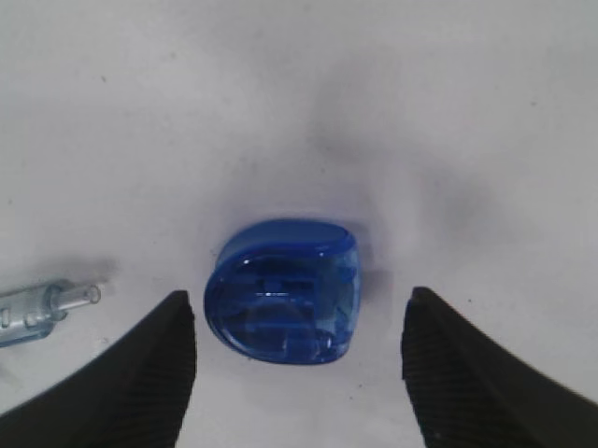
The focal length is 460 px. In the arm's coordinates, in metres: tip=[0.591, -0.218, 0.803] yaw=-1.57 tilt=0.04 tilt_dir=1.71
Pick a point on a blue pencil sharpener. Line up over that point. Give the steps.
Blue pencil sharpener: at (284, 291)
Going straight down, the gripper lands at: (296, 301)
Error right in the image ≈ -0.003 m
Error up in the image ≈ 0.004 m
Image right, in the arm's axes = (cos(yaw), sin(yaw)) = (cos(-1.57), sin(-1.57)) = (0.001, -1.000)
Image up, in the arm's axes = (-sin(yaw), cos(yaw)) = (1.000, 0.001)
Move = error right * image right + error up * image up = -0.003 * (0.001, -1.000) + 0.004 * (1.000, 0.001) = (0.004, 0.003) m
Goal = tip + move = (0.591, -0.218) + (0.004, 0.003) = (0.595, -0.215) m
Length of the move = sqrt(0.004^2 + 0.003^2) = 0.005 m
Lined up before moving (within 0.02 m)? 0.005 < 0.02, so yes
